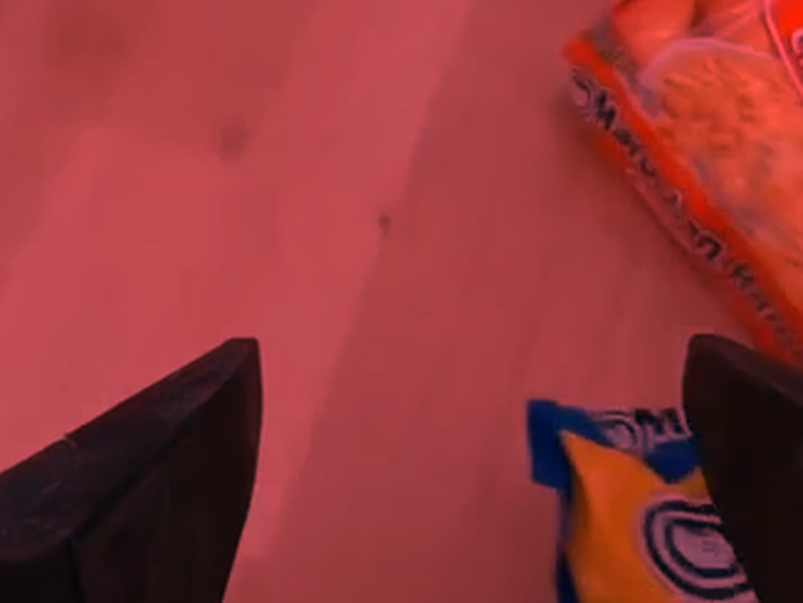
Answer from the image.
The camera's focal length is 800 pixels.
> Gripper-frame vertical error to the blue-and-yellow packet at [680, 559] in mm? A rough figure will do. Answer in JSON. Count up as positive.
{"up_mm": -41}
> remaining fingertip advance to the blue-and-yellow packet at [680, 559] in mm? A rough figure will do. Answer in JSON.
{"value_mm": 12}
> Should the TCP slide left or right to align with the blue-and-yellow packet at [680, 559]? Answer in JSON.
{"value": "right"}
